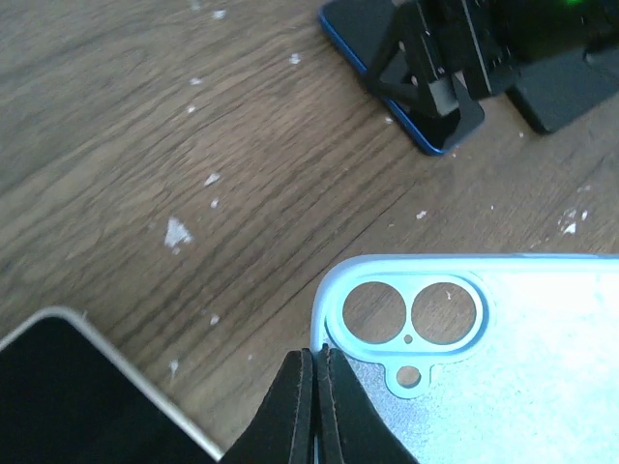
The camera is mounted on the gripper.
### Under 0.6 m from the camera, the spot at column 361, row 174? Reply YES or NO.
YES

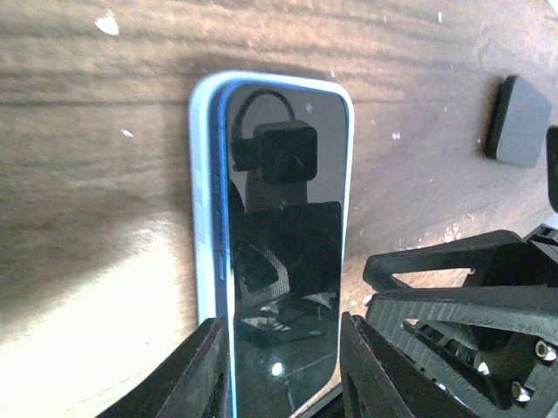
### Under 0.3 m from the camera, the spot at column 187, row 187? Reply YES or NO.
YES

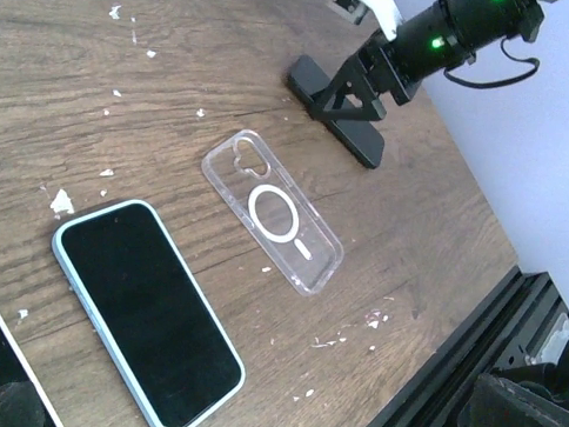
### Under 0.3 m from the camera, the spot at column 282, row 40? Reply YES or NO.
NO

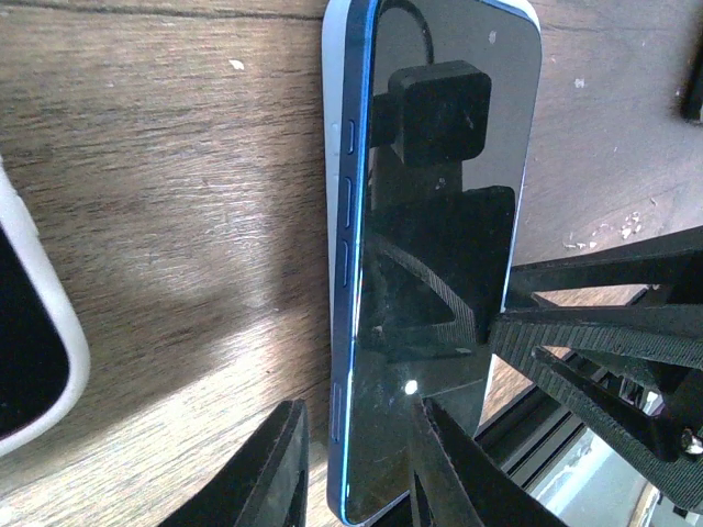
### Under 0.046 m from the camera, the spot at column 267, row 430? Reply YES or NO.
NO

